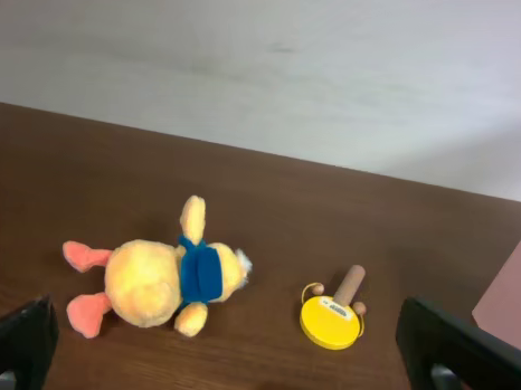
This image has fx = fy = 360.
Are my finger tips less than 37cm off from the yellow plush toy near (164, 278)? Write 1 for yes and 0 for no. 1
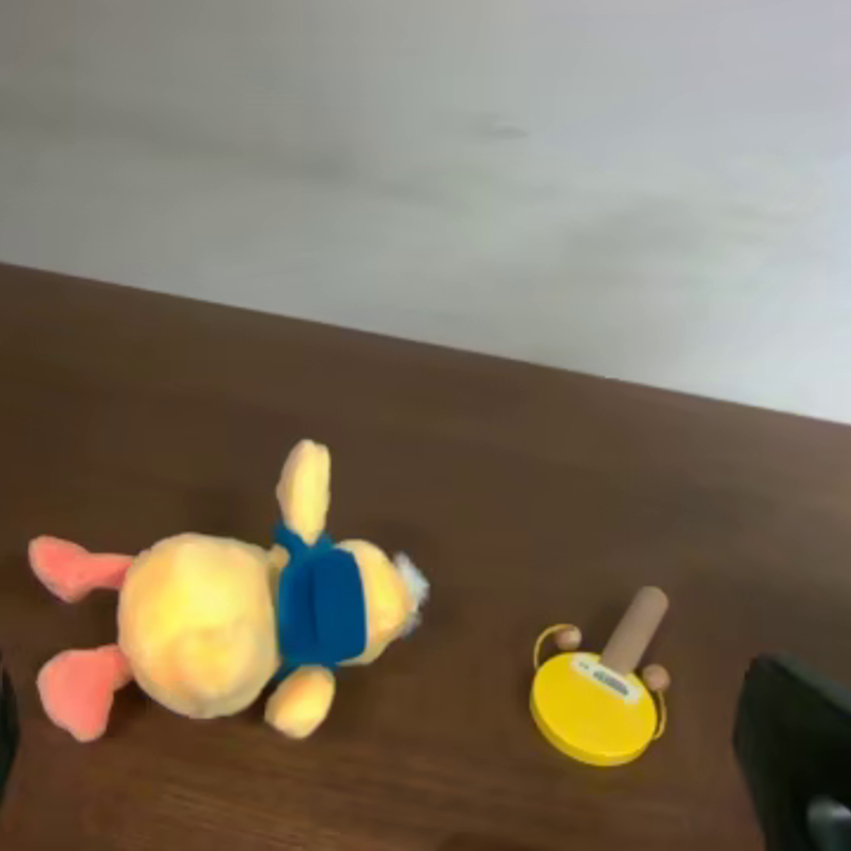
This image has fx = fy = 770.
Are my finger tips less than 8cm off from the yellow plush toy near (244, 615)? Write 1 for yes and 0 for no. 0
